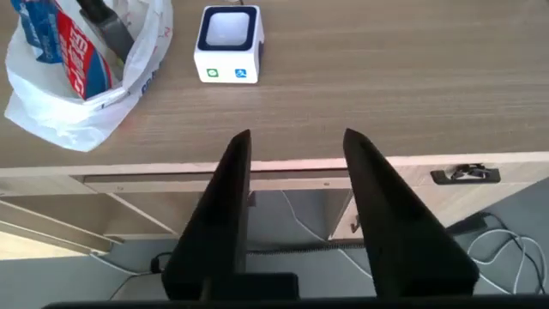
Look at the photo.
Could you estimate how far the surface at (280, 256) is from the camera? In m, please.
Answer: 0.974 meters
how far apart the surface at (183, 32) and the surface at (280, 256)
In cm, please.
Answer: 76.2 centimeters
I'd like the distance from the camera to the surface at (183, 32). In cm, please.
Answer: 52.1 centimeters
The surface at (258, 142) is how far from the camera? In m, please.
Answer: 0.396 meters
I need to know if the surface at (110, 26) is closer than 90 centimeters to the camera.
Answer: yes
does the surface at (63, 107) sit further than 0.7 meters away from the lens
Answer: no
